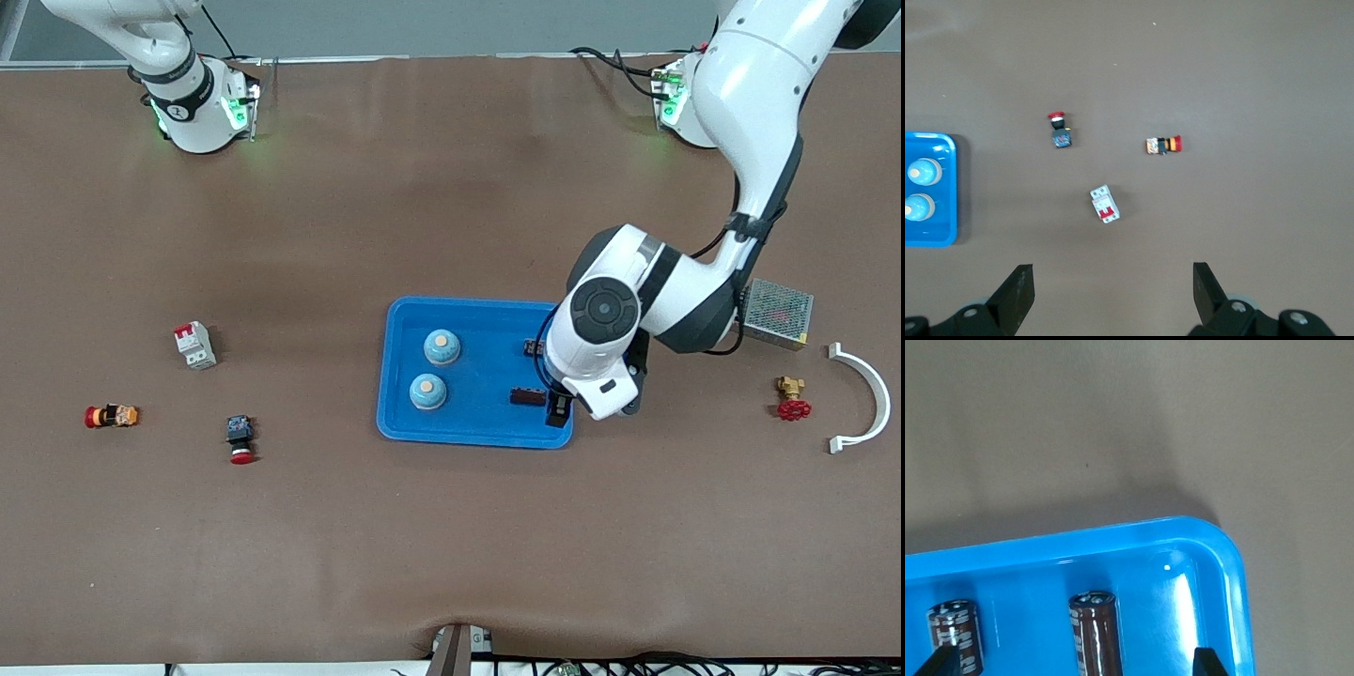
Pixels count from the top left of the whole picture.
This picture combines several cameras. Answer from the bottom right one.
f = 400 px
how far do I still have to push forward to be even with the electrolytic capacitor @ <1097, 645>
6.8 cm
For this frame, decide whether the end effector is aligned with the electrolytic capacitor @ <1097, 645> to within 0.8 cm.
no
